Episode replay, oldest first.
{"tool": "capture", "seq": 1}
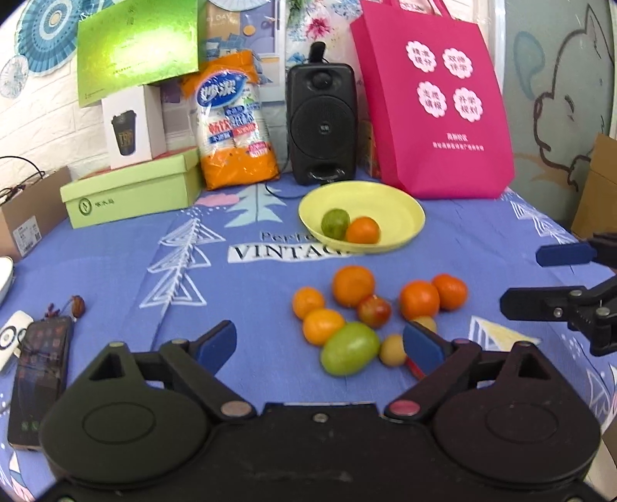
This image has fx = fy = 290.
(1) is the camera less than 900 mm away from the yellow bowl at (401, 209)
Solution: yes
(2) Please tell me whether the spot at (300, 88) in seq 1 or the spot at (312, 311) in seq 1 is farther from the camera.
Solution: The spot at (300, 88) in seq 1 is more distant.
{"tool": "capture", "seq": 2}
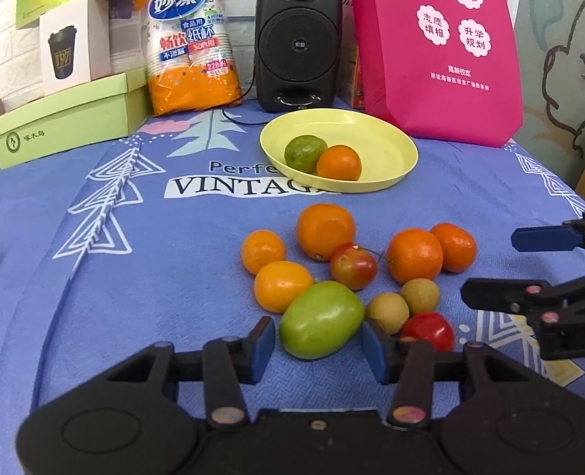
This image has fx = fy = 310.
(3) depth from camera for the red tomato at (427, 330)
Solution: It's 145 mm away.
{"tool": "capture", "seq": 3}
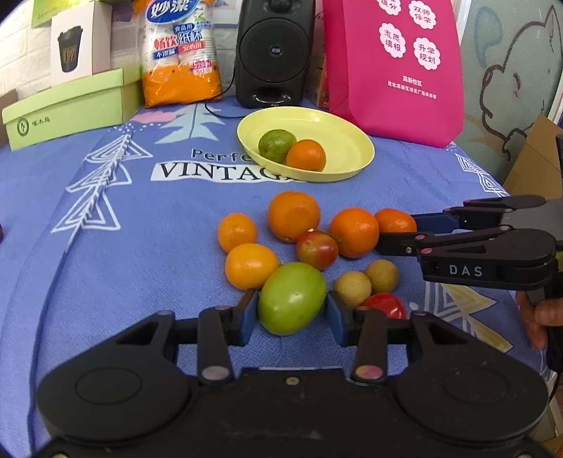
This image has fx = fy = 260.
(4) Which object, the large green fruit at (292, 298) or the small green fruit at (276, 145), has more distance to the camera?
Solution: The small green fruit is farther.
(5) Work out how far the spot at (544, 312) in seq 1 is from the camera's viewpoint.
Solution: Roughly 121 mm from the viewpoint.
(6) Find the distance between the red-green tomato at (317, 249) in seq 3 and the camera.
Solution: 185 mm from the camera.
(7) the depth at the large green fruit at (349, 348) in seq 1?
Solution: About 203 mm.
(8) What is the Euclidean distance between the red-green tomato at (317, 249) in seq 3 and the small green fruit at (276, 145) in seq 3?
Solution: I'd say 150 mm.
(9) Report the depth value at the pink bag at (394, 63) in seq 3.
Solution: Looks like 368 mm.
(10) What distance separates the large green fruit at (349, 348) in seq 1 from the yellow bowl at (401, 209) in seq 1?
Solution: Estimated: 304 mm.
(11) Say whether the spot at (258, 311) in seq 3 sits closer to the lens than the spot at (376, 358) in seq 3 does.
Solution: no
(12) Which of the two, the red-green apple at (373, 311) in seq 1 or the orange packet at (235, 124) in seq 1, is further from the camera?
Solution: That's the orange packet.
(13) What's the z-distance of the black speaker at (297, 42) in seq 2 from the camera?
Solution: Roughly 387 mm from the viewpoint.
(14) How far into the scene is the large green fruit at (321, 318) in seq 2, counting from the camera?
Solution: 148 mm from the camera.
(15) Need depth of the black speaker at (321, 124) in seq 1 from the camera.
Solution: Somewhere near 474 mm.
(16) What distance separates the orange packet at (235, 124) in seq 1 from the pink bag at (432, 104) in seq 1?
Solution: Around 370 mm, point to point.
